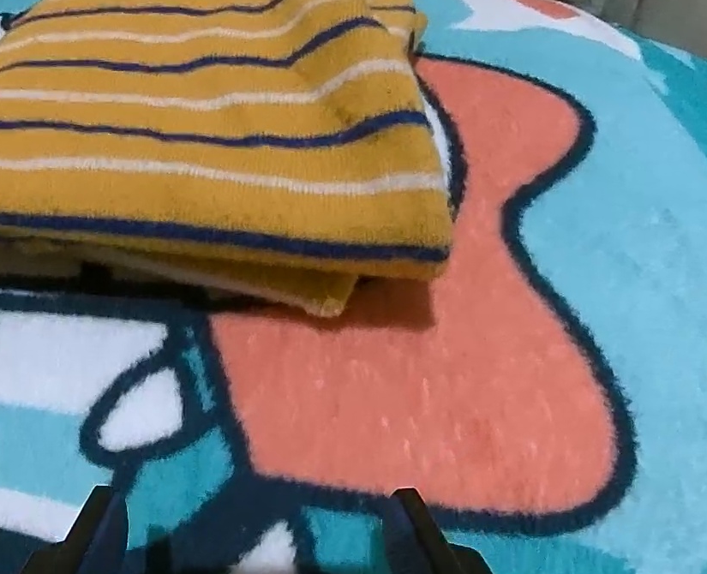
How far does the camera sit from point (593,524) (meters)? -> About 0.153 meters from the camera.
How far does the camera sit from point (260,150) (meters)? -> About 0.163 meters from the camera.
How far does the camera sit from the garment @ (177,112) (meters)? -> About 0.170 meters from the camera.
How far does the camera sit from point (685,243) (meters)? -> About 0.228 meters from the camera.
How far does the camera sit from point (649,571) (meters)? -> About 0.144 meters from the camera.
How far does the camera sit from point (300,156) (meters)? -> About 0.164 meters from the camera.
